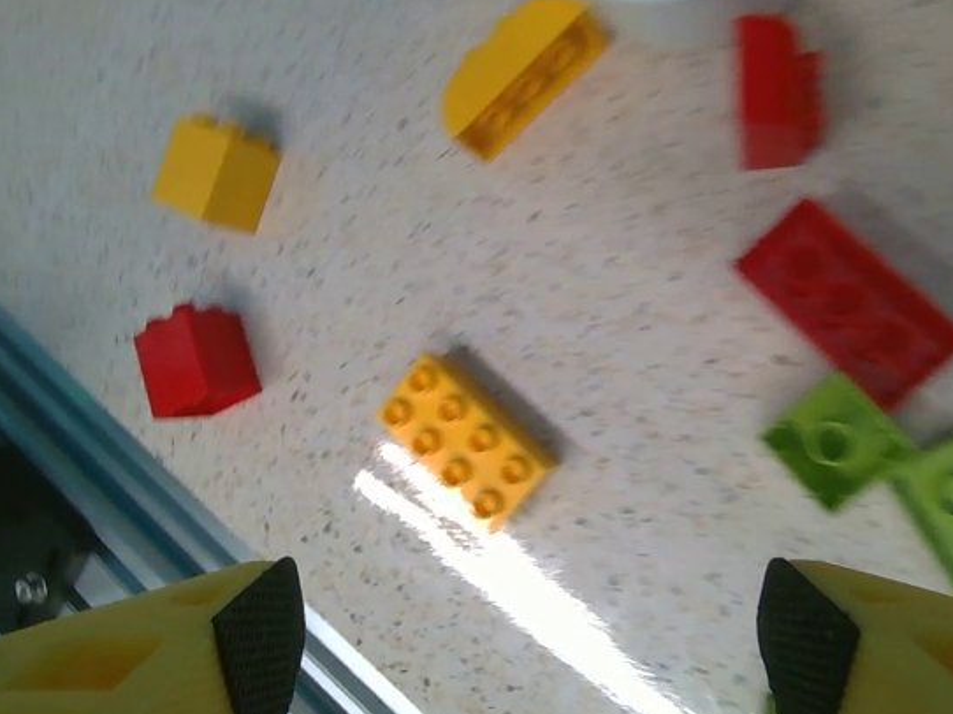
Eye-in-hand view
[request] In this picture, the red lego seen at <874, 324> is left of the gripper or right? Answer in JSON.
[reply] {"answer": "right"}
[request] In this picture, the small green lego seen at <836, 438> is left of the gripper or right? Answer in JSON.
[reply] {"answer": "right"}
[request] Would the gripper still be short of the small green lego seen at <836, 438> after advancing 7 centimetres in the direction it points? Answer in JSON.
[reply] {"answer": true}
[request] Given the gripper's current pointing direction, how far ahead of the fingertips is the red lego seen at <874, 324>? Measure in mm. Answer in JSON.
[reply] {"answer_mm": 114}
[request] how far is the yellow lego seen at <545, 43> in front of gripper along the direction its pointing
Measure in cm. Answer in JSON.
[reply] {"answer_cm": 18.5}
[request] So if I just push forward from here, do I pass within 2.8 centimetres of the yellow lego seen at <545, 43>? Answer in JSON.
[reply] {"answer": false}
